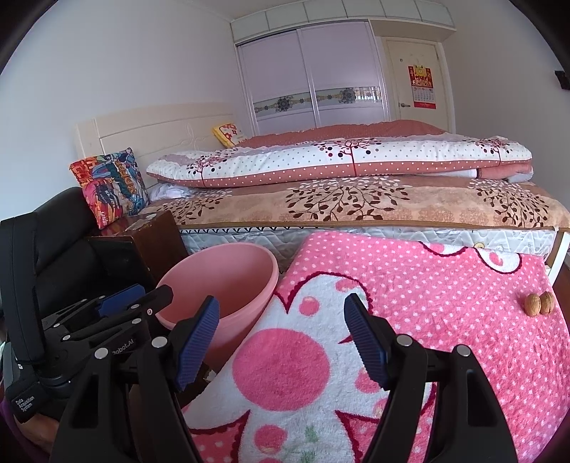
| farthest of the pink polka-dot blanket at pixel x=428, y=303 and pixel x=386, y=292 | Pixel x=386, y=292. |
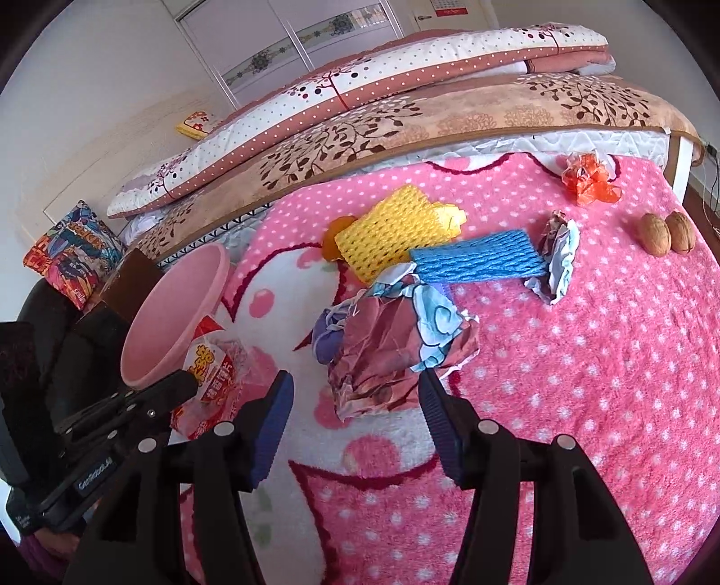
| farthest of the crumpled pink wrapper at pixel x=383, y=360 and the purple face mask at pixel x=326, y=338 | The purple face mask. |
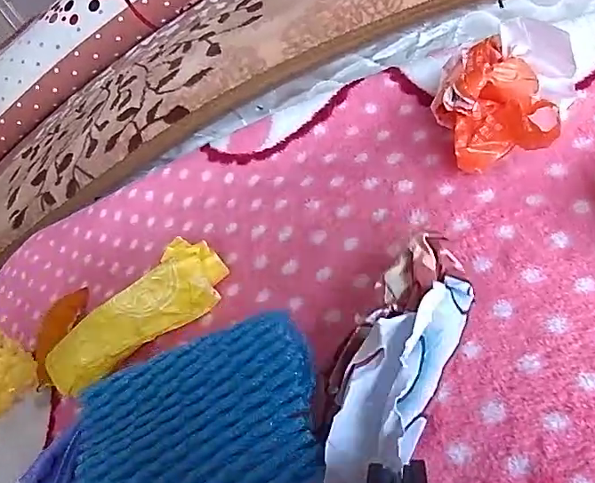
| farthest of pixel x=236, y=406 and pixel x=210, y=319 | Pixel x=210, y=319. |
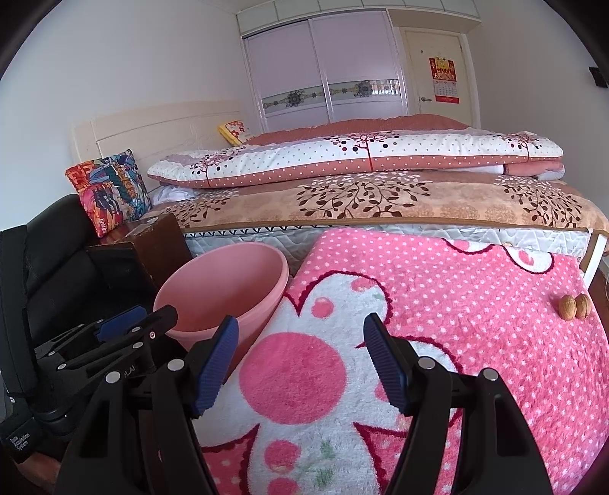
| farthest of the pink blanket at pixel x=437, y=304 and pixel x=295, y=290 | Pixel x=295, y=290. |
